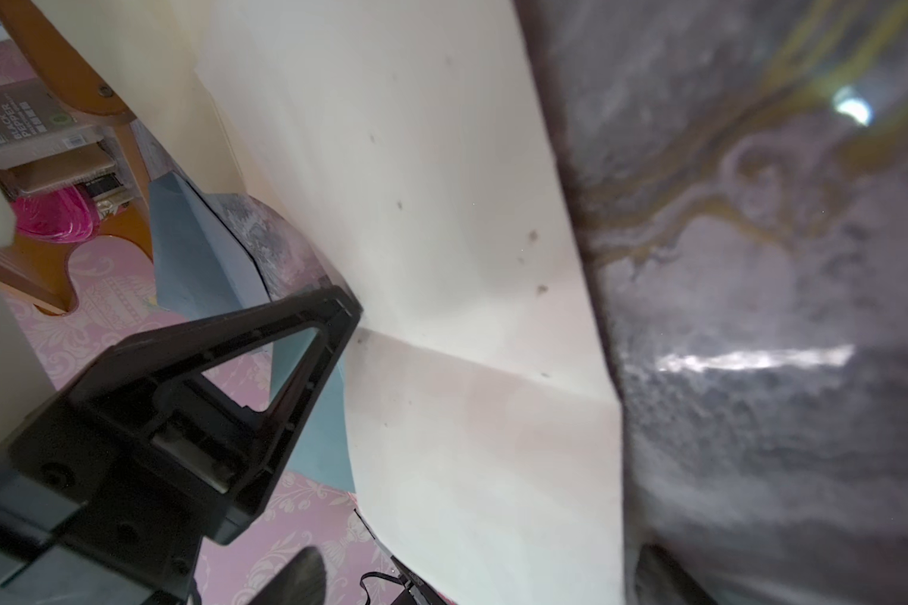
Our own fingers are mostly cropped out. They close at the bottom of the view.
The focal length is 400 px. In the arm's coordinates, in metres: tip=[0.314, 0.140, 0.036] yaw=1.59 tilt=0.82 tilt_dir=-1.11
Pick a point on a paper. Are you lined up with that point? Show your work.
Paper: pixel (375, 97)
Spot straight below the gripper: (556, 481)
Offset right in the picture ≈ -0.049 m
Offset up in the picture ≈ 0.081 m
Picture right, in the arm's axes = (cos(yaw), sin(yaw)) = (cos(1.59), sin(1.59)) = (-0.019, 1.000)
Picture up, in the arm's axes = (-sin(yaw), cos(yaw)) = (-1.000, -0.019)
Move = offset right × picture right + offset up × picture up = -0.049 × (-0.019, 1.000) + 0.081 × (-1.000, -0.019) = (-0.080, -0.051) m
Goal = tip + move = (0.314, 0.140) + (-0.080, -0.051) = (0.234, 0.089) m
Length of the move = √((-0.080)² + (-0.051)²) = 0.095 m
Lined up (within 0.02 m)? 0.095 ≥ 0.02, so no
